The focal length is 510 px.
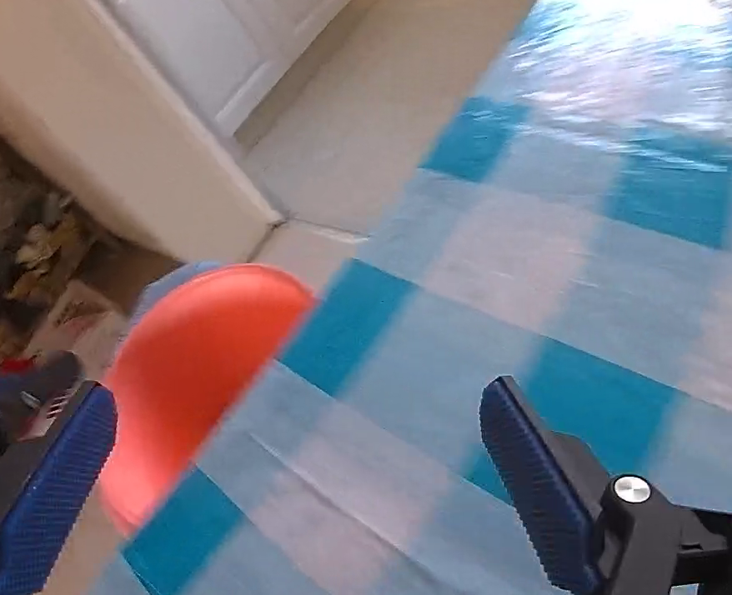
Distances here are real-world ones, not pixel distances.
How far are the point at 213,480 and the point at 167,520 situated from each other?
30 mm

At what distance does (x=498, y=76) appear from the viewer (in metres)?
0.269

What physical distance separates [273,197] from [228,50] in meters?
0.479

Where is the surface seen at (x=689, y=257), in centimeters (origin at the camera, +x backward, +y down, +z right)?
(-17.0, -1.2, 12.5)

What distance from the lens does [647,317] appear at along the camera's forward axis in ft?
0.546

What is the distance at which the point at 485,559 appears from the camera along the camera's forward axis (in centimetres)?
14.6

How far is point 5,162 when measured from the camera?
1063mm

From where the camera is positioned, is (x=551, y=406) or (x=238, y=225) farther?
(x=238, y=225)

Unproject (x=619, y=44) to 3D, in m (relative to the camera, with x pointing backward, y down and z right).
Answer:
(-0.244, -0.139, 0.151)

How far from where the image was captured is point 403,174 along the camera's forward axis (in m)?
1.146

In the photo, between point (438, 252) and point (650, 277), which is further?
point (438, 252)

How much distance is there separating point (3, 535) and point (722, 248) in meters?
0.227

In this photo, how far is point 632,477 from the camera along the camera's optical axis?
0.078m

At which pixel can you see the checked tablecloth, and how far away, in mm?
(593,297), 180 mm

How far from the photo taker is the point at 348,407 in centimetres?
19.8

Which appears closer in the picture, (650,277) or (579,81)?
(650,277)

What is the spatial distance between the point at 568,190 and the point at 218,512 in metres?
0.200

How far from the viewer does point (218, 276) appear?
1.321 feet
